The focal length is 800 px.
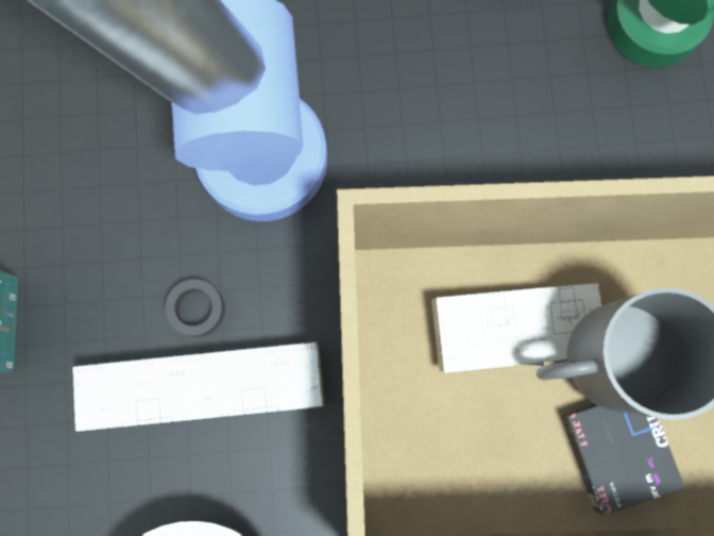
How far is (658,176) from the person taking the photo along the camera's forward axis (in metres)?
0.709

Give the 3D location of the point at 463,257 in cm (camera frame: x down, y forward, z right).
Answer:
(-0.9, 69.5, 9.2)

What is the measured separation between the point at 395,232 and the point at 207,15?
25.1 cm

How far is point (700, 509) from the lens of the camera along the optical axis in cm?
66.1

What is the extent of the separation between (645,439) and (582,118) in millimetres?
282

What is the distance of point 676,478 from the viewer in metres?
0.640

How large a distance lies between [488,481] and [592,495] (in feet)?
0.273

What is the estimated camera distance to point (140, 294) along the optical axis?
69.4cm

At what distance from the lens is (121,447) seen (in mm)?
673

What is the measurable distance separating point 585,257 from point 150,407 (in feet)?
1.268

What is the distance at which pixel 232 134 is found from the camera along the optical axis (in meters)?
0.501

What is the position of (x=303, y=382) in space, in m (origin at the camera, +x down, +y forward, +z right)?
(0.092, 0.644, -0.043)

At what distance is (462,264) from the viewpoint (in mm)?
694

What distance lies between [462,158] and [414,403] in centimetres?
21.8

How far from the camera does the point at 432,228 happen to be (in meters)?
0.616

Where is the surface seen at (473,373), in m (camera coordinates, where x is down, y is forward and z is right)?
(0.089, 0.679, 0.098)

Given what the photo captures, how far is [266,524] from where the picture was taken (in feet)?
2.173

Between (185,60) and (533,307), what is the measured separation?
0.357 m
